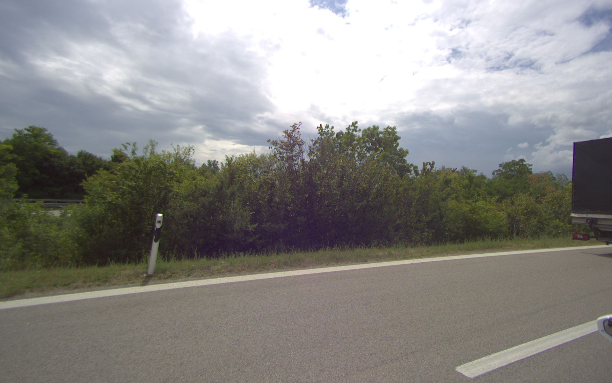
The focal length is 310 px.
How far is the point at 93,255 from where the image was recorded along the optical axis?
1026cm

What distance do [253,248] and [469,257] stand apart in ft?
23.6

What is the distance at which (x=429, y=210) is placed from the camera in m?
16.0

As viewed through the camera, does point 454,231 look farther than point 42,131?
No

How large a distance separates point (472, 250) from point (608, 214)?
3.64m

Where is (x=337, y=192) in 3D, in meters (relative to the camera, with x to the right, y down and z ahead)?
(1.31, -0.07, 13.97)

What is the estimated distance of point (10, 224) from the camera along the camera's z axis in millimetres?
12034

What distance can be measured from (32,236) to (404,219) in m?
15.4

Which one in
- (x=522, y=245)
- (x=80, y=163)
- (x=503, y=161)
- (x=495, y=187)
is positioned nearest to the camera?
(x=522, y=245)

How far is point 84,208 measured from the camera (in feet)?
34.8

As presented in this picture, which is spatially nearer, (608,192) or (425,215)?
(608,192)

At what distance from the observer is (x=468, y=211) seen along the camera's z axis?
16.5m

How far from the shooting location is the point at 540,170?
5746 cm

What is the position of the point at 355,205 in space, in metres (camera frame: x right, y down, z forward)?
(1.92, 0.46, 12.88)

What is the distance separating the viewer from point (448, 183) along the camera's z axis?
22.3 meters

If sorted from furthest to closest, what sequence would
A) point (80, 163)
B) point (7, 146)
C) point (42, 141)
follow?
point (80, 163) > point (42, 141) > point (7, 146)

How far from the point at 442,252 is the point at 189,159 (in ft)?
37.2

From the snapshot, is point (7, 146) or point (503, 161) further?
point (503, 161)

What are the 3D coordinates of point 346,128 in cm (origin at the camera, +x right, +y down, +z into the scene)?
(274, -447, 2247)

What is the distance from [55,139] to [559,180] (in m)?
65.6

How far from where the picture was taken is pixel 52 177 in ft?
166

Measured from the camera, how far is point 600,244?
34.4ft

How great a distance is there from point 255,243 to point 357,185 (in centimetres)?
494
